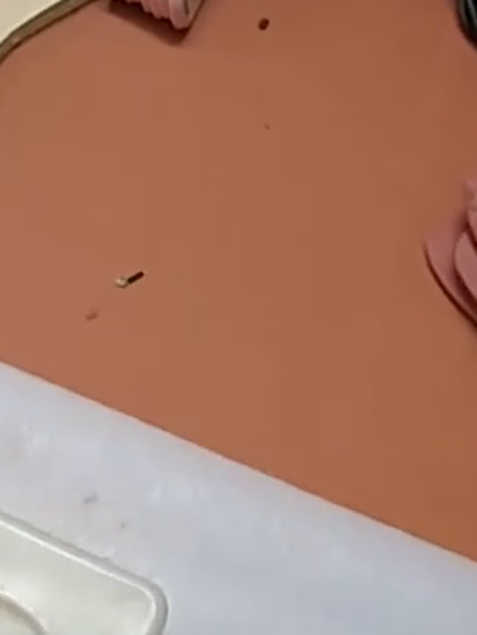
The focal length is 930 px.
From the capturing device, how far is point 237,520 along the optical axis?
0.444 metres

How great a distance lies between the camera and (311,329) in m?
0.498

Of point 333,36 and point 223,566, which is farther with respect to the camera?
point 333,36

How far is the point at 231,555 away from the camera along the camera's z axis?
436 millimetres

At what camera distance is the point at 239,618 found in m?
0.425

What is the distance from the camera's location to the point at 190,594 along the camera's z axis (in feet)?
1.398

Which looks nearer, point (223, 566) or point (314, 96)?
point (223, 566)

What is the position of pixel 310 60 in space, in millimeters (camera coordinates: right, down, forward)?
(47, -166, 591)

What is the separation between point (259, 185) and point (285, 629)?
23.9cm

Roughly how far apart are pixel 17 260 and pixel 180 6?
0.641 ft

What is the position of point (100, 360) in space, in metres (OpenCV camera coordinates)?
(-0.070, 0.021, 0.475)

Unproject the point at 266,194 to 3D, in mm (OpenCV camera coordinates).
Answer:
(16, -72, 536)

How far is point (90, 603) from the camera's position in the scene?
0.312 m

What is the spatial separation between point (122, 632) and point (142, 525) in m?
0.127

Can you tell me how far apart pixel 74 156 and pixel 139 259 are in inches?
3.20

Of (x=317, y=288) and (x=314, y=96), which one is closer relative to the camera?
(x=317, y=288)

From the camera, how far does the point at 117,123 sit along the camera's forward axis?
551 millimetres

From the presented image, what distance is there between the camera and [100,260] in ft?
1.659

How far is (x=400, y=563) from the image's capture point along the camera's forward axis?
44.5 cm

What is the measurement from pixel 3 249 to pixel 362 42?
0.274 metres

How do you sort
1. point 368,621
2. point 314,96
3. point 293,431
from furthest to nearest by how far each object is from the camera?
point 314,96 → point 293,431 → point 368,621

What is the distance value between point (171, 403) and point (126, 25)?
0.267 metres

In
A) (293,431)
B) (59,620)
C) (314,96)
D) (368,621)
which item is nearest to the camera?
(59,620)
